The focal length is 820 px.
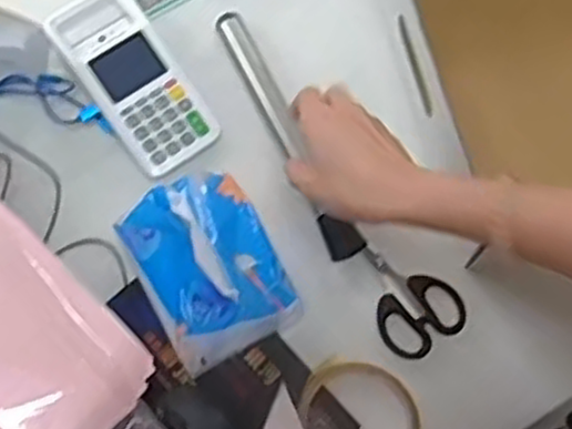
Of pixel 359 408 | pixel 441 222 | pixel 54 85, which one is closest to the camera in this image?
pixel 441 222

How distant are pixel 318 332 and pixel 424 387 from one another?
87mm

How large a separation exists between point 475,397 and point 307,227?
0.580ft

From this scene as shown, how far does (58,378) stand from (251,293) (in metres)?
0.182

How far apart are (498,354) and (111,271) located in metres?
0.302

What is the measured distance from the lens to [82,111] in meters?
0.664

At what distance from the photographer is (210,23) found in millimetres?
724

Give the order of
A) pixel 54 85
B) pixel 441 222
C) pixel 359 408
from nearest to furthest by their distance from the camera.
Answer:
1. pixel 441 222
2. pixel 359 408
3. pixel 54 85

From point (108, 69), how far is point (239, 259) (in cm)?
19.8

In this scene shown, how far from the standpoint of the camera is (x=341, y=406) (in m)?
0.615

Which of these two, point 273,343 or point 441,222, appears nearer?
point 441,222

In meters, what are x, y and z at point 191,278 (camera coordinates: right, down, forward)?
(-0.069, 0.047, 0.600)

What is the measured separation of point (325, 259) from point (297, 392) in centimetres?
10.3

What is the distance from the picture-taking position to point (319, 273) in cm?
64.3

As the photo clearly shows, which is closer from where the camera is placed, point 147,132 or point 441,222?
point 441,222

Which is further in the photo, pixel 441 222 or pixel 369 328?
pixel 369 328

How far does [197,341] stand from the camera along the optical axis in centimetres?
59.0

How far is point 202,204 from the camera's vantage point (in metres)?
0.593

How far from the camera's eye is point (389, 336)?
2.064ft

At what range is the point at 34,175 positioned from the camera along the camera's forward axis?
0.659 meters

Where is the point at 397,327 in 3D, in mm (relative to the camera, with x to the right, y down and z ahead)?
(85, 86, 630)

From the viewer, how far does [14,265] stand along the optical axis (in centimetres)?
43.4

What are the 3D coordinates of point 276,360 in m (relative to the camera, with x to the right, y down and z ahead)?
(-0.007, 0.110, 0.625)
